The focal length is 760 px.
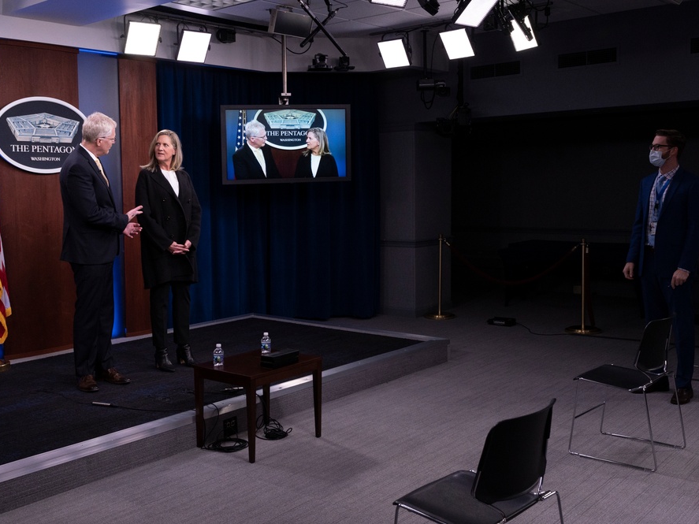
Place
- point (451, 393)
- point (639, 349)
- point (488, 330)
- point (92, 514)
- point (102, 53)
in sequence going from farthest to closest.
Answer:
point (488, 330), point (102, 53), point (451, 393), point (639, 349), point (92, 514)

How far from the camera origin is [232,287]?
7.72 m

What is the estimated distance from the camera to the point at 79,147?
467 centimetres

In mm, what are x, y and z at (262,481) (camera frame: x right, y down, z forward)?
(-433, 1088, 3751)

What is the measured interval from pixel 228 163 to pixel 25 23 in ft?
7.07

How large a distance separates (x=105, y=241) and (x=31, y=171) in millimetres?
1739

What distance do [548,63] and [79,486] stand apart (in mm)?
5817

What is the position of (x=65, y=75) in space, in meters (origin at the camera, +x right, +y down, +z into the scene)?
(-2.33, -1.53, 6.22)

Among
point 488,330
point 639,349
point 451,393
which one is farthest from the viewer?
point 488,330

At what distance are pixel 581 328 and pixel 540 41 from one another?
284 centimetres

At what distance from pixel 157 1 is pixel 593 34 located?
13.5 feet

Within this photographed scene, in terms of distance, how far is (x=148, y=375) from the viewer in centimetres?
519

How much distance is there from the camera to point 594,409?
16.1 ft

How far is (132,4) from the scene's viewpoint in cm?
541

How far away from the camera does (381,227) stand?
864cm

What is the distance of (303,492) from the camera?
11.9ft

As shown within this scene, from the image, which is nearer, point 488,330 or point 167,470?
point 167,470

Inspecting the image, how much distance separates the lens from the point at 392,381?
572 cm

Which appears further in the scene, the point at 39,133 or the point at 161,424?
the point at 39,133

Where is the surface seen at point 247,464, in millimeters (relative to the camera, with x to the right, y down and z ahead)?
(-537, 1070, 4003)

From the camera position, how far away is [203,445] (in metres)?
4.26

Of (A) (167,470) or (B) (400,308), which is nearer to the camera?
(A) (167,470)

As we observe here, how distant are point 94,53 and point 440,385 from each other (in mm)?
4034
